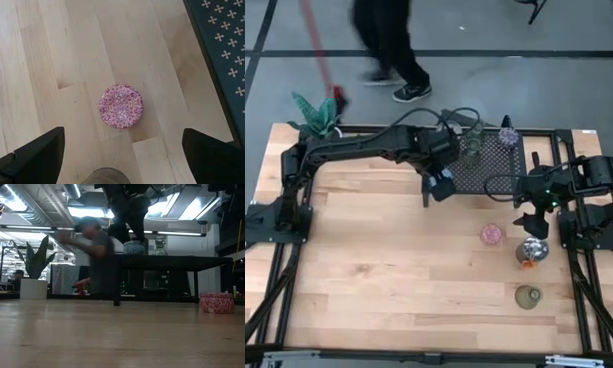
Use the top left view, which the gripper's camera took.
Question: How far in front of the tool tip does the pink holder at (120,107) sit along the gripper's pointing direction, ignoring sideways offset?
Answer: 6.2 in

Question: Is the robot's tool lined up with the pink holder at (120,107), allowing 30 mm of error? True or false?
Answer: false

